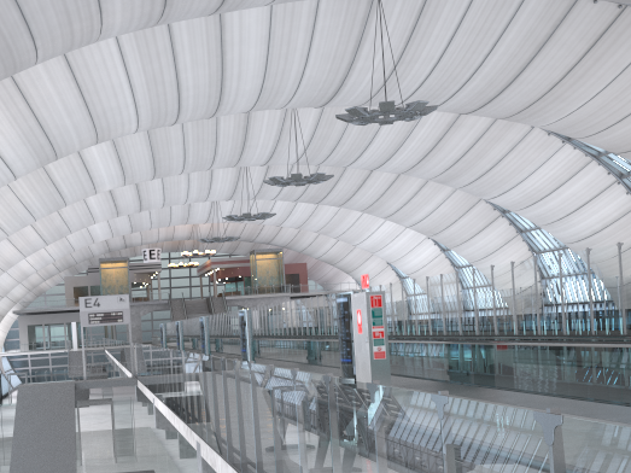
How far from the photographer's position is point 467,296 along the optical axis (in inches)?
858

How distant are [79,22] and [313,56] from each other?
17888 mm

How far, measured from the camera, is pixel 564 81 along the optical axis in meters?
50.5

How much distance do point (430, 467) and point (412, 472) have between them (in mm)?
257

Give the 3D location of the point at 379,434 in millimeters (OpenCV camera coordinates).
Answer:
(294, 914, 4930)

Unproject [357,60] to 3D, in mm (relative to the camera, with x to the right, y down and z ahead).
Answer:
(1793, -7661, 48016)

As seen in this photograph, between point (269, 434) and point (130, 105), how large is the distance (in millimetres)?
40363

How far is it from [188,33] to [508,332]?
27351 mm

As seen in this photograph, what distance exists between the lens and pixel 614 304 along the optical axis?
15.9 m

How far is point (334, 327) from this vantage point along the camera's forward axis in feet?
109

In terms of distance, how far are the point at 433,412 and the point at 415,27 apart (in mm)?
43522

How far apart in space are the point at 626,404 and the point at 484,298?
27.8 ft

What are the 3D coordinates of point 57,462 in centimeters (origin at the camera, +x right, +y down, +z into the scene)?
(-653, 573, 2639)

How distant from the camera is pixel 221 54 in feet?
149

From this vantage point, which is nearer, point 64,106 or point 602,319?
point 602,319

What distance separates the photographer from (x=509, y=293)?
19.7m

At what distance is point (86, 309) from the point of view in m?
32.8

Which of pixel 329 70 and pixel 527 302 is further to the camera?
pixel 329 70

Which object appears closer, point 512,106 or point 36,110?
point 36,110

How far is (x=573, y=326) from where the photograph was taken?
1721 cm

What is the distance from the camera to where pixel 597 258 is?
53.7ft

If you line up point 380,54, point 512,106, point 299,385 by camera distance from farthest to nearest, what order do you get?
1. point 512,106
2. point 380,54
3. point 299,385

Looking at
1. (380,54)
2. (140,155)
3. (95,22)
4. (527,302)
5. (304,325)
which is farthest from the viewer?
(140,155)
